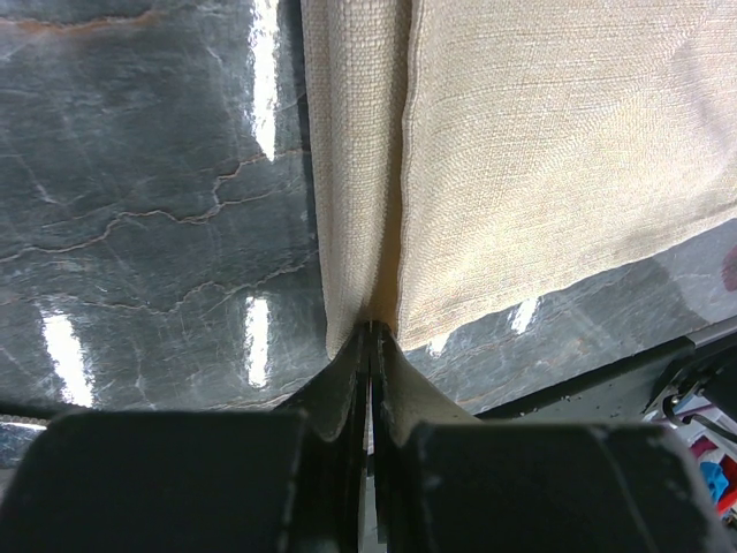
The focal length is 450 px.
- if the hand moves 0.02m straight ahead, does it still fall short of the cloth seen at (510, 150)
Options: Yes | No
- Yes
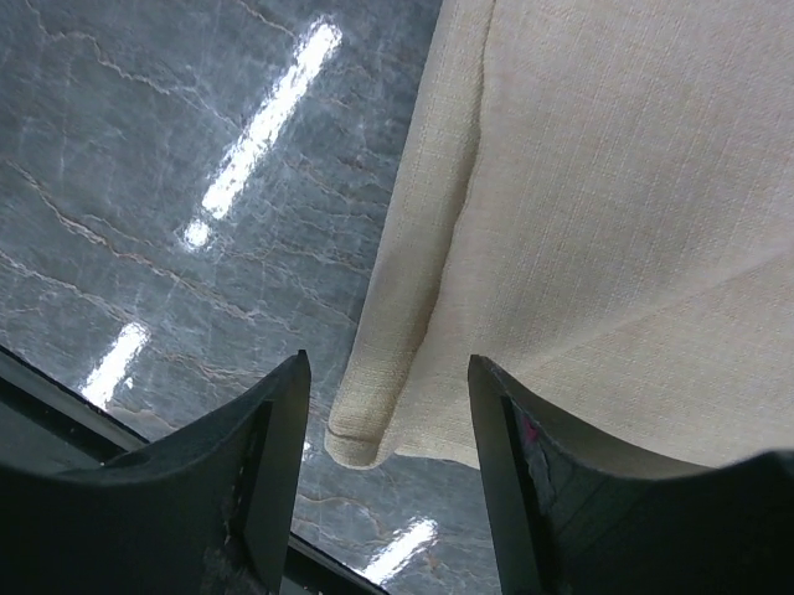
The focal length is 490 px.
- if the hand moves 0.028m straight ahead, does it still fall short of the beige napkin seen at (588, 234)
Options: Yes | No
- Yes
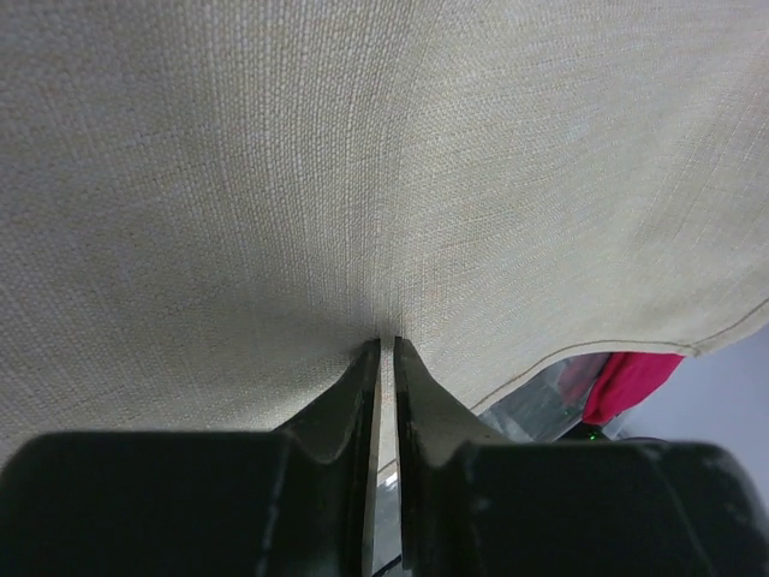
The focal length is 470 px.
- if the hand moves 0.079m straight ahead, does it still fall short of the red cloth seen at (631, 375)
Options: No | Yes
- Yes
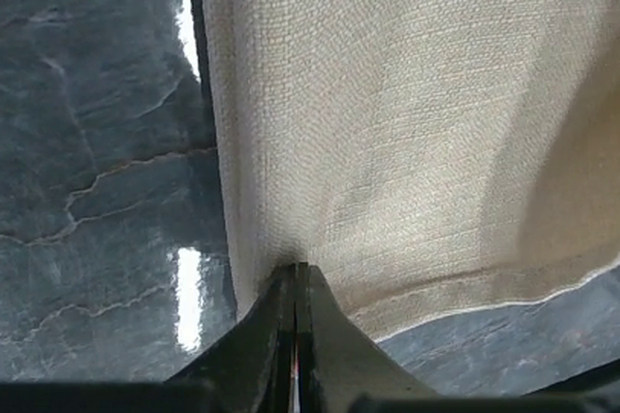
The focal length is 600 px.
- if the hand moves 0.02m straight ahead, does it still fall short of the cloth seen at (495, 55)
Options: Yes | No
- Yes
